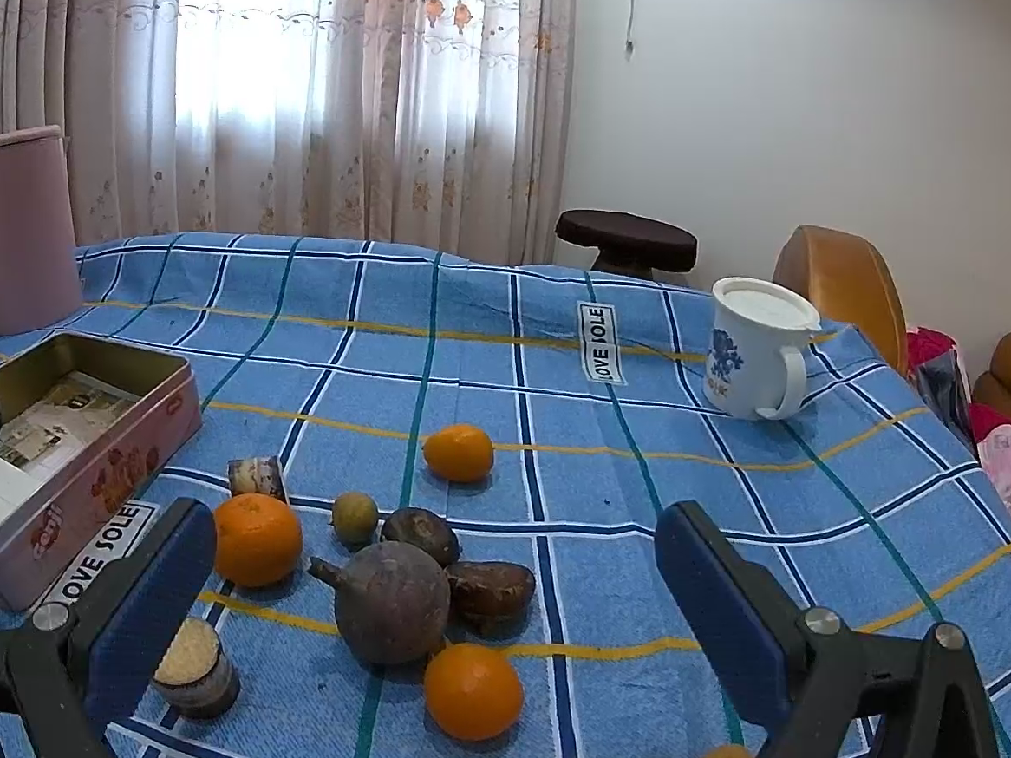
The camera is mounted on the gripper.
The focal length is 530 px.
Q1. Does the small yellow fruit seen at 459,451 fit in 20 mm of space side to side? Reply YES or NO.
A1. NO.

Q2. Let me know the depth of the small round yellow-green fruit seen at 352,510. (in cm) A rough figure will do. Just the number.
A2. 26

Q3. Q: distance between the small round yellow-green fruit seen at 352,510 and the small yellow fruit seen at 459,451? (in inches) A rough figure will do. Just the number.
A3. 3

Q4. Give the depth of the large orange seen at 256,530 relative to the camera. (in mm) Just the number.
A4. 220

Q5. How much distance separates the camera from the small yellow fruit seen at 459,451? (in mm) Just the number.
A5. 305

